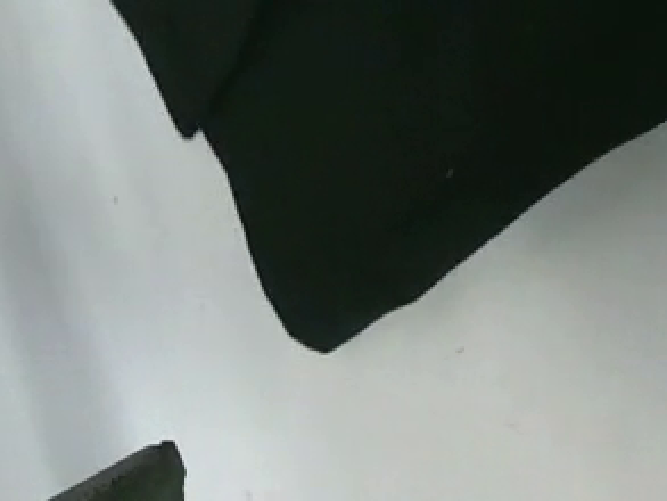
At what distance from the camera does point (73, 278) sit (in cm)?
42.5

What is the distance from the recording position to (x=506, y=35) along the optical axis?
0.212 metres

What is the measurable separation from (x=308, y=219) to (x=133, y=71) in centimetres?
10.5

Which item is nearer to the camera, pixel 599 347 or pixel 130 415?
pixel 599 347

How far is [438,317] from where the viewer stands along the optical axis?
0.264 metres

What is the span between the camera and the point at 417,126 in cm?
24.1

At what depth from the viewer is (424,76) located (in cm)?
23.4

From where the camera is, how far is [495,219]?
22.6cm

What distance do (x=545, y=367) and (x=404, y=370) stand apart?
55mm

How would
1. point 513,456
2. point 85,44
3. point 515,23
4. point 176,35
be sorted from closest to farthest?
point 515,23
point 513,456
point 176,35
point 85,44

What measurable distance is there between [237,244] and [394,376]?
3.15 inches

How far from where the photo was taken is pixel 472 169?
0.230m

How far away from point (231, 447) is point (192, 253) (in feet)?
0.266

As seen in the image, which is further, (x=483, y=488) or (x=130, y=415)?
(x=130, y=415)

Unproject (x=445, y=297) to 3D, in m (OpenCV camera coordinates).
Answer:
(0.033, 0.014, 0.261)

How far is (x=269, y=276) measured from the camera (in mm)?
298

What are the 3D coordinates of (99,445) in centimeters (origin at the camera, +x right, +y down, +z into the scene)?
(-11.8, 9.9, 45.8)

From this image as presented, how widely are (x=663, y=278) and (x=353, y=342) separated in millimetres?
117

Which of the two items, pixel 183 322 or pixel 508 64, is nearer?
pixel 508 64

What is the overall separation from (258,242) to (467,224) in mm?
90

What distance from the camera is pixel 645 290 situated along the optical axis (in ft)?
0.693

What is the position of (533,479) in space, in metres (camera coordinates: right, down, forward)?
(0.058, 0.067, 0.252)

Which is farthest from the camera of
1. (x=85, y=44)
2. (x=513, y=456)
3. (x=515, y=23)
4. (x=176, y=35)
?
(x=85, y=44)
